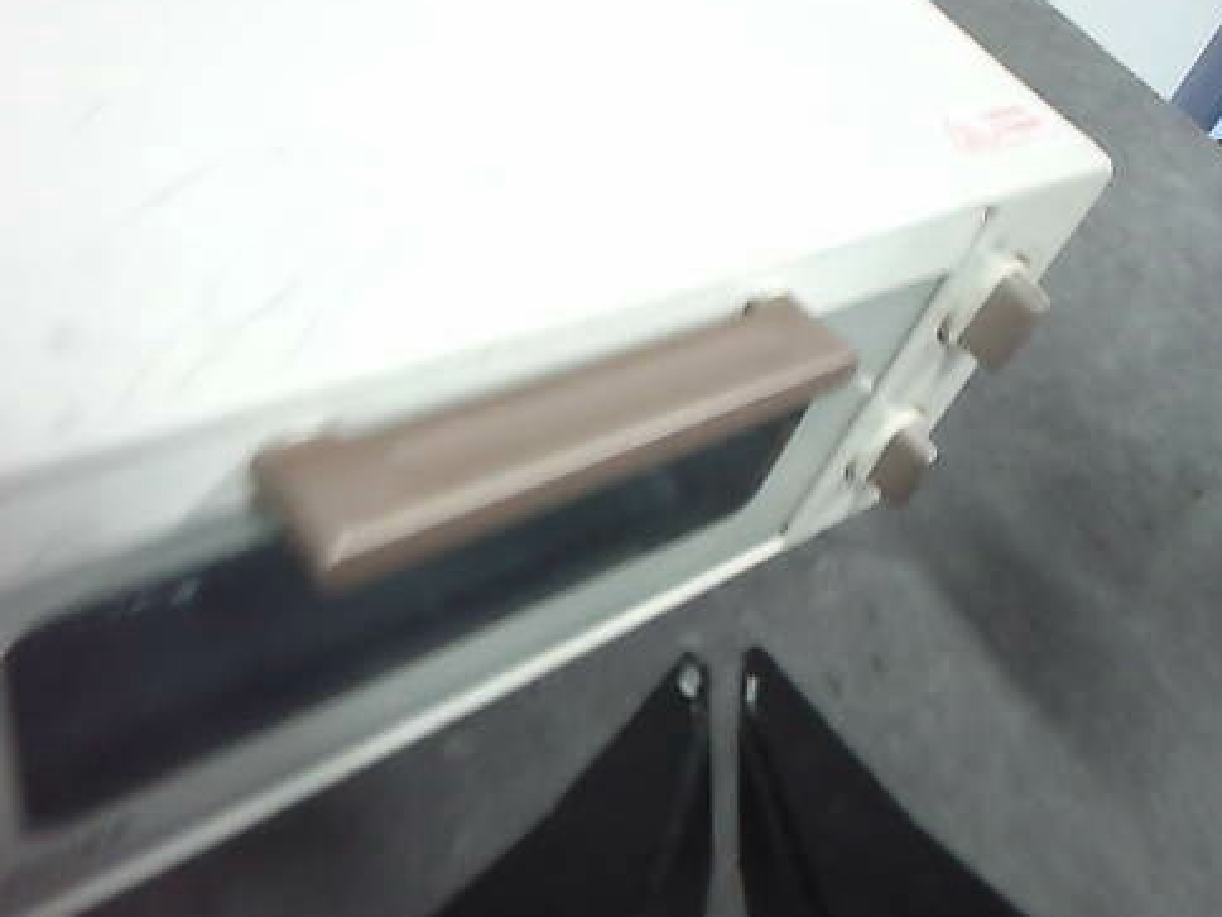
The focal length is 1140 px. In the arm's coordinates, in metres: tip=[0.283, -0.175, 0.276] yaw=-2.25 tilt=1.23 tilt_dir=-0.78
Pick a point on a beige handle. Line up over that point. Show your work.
Beige handle: at (559, 438)
Where the gripper would land: (632, 839)
Offset right in the image: about -0.019 m
Offset up in the image: about 0.081 m
Image right, in the arm's axes = (cos(yaw), sin(yaw)) = (cos(-2.25), sin(-2.25)) = (-0.628, -0.778)
Image up, in the arm's axes = (-sin(yaw), cos(yaw)) = (0.778, -0.628)
Move = offset right * image right + offset up * image up = -0.019 * (-0.628, -0.778) + 0.081 * (0.778, -0.628) = (0.075, -0.036) m
Target = tip + move = (0.283, -0.175) + (0.075, -0.036) = (0.358, -0.211) m
Length of the move = sqrt(0.075^2 + (-0.036)^2) = 0.083 m
Lined up before the move (within 0.02 m)? 0.083 >= 0.02, so no
